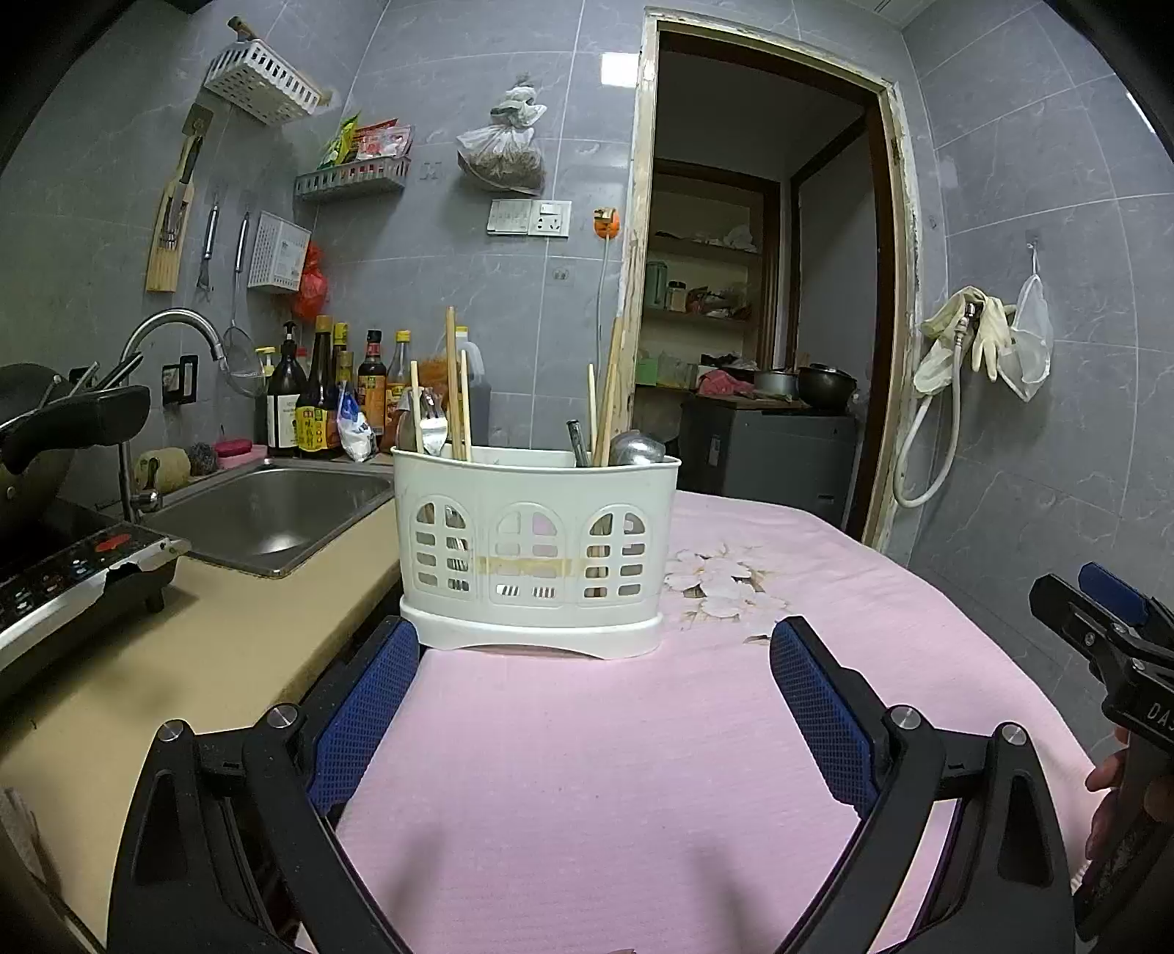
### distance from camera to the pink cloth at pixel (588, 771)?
0.183 m.

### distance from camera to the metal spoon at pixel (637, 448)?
0.312 m.

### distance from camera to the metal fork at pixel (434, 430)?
0.304 m.

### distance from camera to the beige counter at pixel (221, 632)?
0.225 m.

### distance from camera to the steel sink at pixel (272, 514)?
0.658 m.

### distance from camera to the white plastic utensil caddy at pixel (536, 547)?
0.262 m.

